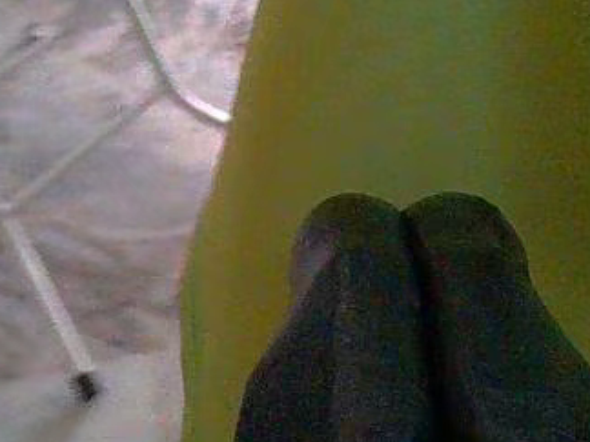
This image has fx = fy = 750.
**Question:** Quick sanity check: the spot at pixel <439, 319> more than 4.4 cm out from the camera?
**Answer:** Yes.

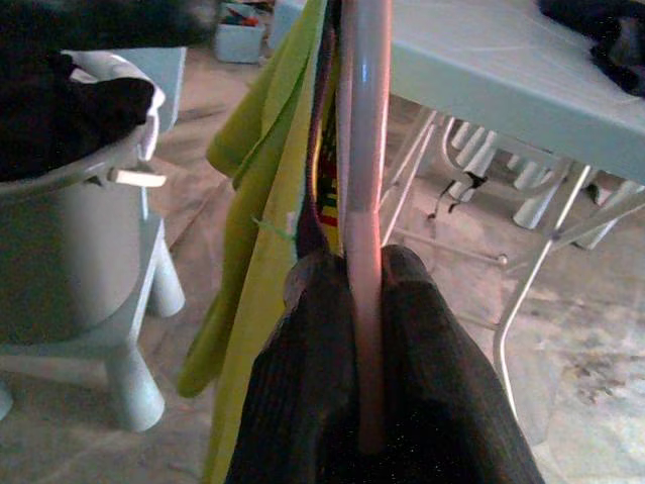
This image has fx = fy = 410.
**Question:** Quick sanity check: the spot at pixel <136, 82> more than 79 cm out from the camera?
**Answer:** No.

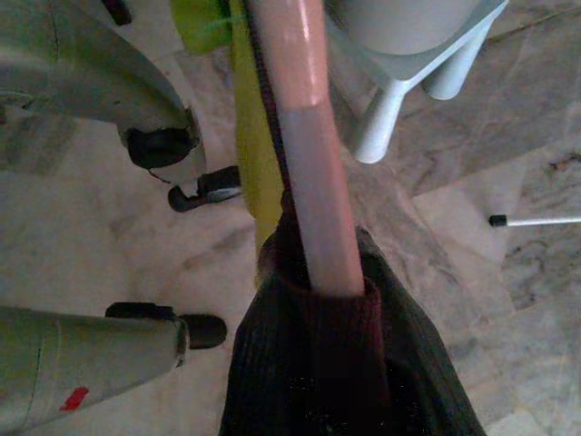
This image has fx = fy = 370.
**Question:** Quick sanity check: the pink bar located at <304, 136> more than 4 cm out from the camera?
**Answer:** Yes.

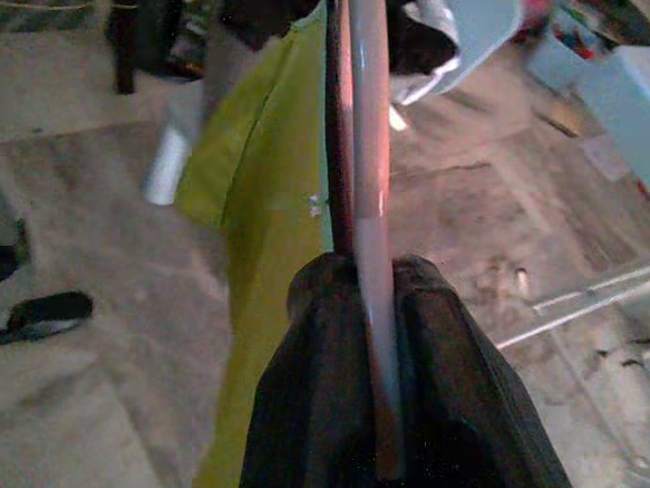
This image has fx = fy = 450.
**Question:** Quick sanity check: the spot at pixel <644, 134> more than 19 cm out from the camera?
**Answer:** Yes.

